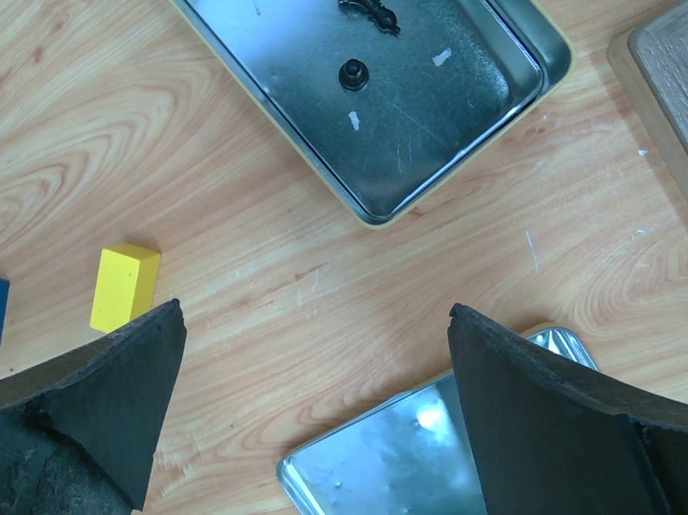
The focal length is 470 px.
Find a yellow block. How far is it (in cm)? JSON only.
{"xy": [127, 276], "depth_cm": 26.9}
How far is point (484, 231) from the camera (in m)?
0.255
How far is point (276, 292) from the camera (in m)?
0.281
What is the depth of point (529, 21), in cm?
22.1
